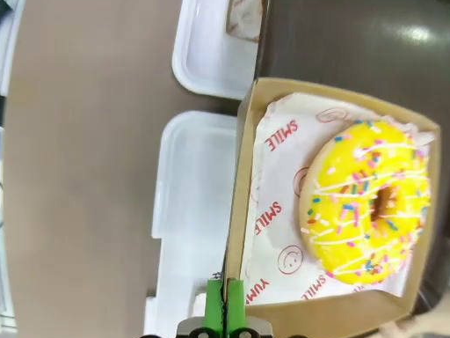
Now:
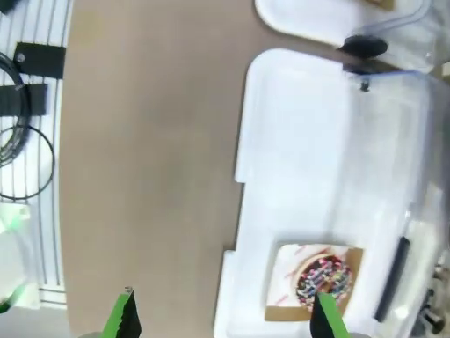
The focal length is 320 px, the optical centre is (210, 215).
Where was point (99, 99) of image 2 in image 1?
[33, 160]
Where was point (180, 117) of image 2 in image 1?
[102, 177]
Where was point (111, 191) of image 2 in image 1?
[46, 241]
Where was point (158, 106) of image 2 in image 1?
[82, 167]
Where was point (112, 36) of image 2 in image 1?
[42, 101]
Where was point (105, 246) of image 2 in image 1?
[45, 288]
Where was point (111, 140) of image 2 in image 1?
[43, 197]
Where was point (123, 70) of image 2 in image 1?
[52, 134]
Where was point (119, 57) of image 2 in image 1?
[48, 122]
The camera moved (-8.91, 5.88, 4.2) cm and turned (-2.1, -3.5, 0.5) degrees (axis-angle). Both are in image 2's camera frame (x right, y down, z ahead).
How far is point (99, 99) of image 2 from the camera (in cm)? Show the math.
Match in image 1: (33, 160)
Lens distortion: too large to triangulate
Depth ≈ 38.4 cm
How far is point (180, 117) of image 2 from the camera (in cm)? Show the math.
Match in image 1: (102, 177)
Lens distortion: too large to triangulate
Depth ≈ 40.2 cm
